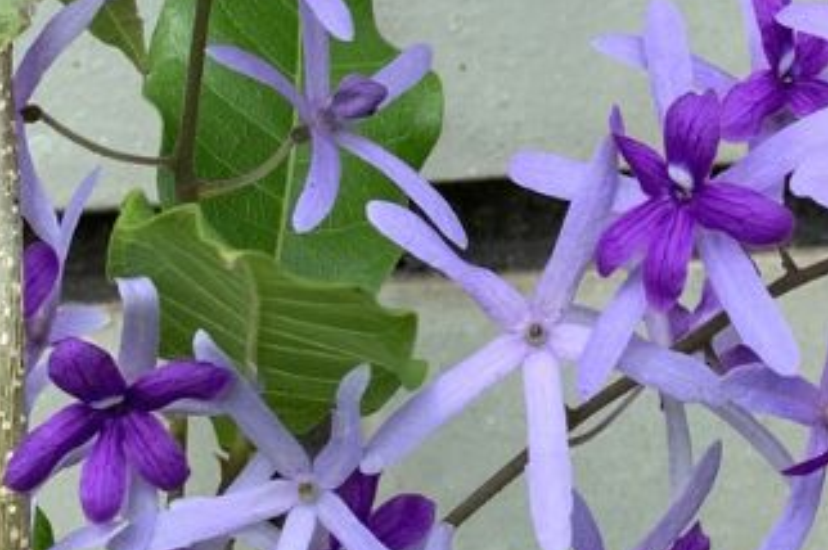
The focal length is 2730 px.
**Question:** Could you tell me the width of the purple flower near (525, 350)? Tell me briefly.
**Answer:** Something like 5.4 cm.

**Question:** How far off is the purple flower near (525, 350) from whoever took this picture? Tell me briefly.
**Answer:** I'd say 35.7 cm.

